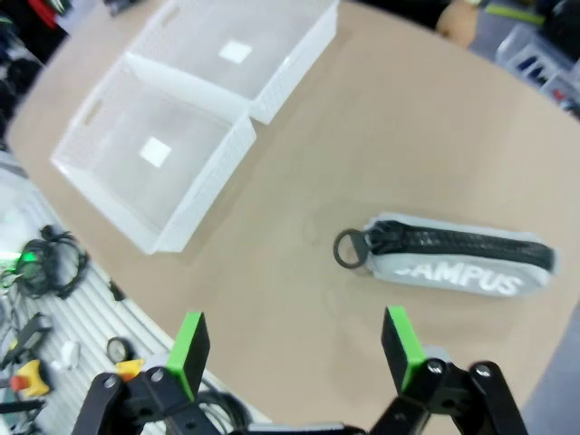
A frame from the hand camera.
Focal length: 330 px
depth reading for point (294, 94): 0.450 m
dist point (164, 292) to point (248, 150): 0.229 m
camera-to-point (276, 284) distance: 0.399 m
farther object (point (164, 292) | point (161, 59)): Point (161, 59)
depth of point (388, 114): 0.414 m
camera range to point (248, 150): 0.446 m
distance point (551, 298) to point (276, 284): 0.361 m
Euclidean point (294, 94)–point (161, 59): 0.268 m
